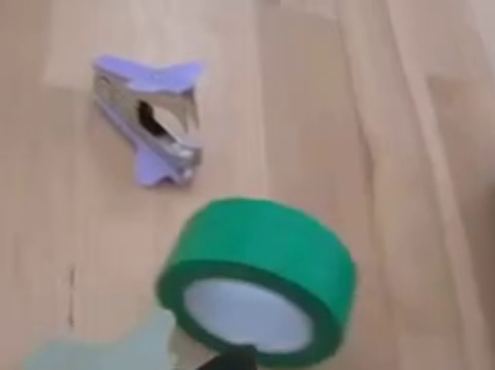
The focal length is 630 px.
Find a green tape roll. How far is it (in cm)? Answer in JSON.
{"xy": [260, 271], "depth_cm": 18.4}
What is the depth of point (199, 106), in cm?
27.7
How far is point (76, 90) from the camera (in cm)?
25.7
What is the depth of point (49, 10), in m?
0.273
